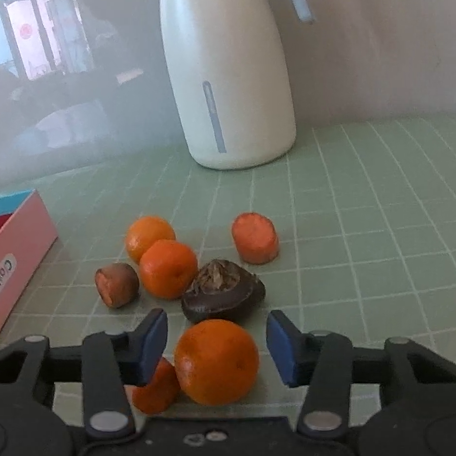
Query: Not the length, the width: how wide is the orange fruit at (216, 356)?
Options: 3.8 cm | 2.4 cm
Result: 3.8 cm
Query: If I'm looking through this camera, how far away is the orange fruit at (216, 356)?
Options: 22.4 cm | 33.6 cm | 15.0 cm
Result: 15.0 cm
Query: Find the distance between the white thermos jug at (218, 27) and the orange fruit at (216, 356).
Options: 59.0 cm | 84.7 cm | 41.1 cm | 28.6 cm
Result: 28.6 cm
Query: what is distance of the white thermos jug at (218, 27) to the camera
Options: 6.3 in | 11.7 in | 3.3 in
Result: 11.7 in
